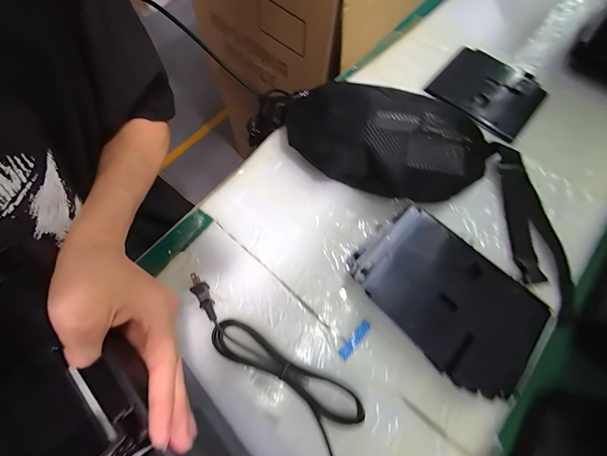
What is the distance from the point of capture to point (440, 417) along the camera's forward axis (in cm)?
29.2

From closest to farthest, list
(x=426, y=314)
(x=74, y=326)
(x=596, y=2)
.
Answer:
(x=74, y=326) → (x=426, y=314) → (x=596, y=2)

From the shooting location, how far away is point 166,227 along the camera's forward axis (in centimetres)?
36.2

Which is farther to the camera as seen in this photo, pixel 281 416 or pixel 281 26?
pixel 281 26

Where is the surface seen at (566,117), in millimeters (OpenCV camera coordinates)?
(400, -168, 419)

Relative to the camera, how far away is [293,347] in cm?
30.9

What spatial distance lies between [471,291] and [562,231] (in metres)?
0.193

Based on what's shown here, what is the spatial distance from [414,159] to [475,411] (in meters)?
0.286

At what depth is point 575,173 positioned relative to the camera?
1.331 feet

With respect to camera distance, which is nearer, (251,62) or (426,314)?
(426,314)

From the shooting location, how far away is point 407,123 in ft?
1.076

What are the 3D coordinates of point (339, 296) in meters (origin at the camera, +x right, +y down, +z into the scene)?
(0.043, 0.083, 0.332)

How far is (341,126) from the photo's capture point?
334mm

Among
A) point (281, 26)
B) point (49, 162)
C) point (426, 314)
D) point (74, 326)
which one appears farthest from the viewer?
point (281, 26)

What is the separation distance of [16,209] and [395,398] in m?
0.379

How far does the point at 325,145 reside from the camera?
34.8cm

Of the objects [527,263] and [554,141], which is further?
[554,141]

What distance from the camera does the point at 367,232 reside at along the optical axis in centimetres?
35.7

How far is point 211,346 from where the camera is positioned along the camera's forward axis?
30.4 centimetres

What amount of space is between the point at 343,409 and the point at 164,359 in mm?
197

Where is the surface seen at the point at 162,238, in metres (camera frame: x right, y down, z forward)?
(-0.183, 0.013, 0.356)

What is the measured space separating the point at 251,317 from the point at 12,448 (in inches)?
10.27

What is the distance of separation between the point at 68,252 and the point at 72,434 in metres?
0.260
